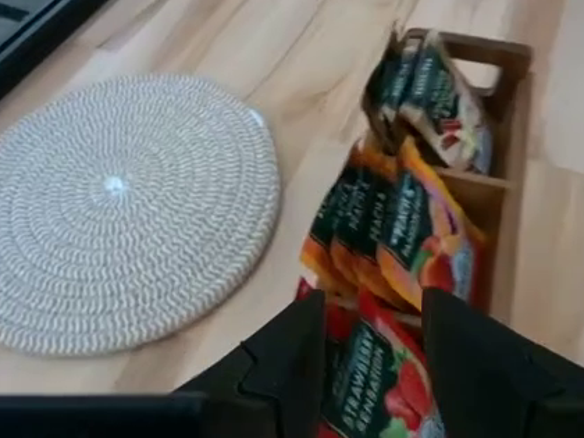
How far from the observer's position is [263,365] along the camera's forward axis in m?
0.07

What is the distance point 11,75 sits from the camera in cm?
34.7

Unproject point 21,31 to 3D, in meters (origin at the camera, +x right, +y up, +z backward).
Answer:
(-0.201, 0.140, -0.360)

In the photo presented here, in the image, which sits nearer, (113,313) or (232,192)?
(113,313)

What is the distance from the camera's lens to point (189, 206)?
0.27 metres

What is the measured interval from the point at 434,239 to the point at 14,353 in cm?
21.3

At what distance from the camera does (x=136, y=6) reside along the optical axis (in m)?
0.39

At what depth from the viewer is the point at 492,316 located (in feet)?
0.56

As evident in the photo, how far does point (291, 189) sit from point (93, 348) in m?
0.13

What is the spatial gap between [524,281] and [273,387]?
0.21 meters

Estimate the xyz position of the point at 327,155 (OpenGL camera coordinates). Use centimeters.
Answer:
(2.3, 4.0, -28.5)

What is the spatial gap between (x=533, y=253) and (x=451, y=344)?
18.2 centimetres

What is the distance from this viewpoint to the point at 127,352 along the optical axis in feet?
0.75

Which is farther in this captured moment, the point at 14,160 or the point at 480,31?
the point at 480,31

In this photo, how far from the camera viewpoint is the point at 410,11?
0.36 meters

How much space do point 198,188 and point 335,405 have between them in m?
0.17

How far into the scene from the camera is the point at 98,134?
12.00 inches

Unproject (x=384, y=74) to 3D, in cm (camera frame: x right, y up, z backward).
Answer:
(4.5, 7.0, -21.7)

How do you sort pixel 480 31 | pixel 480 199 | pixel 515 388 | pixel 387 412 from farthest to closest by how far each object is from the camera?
pixel 480 31 → pixel 480 199 → pixel 387 412 → pixel 515 388

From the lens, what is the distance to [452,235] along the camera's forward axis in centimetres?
19.7

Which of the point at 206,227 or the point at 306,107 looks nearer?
the point at 206,227

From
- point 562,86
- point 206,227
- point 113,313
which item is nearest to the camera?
point 113,313

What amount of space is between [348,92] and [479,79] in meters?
0.09
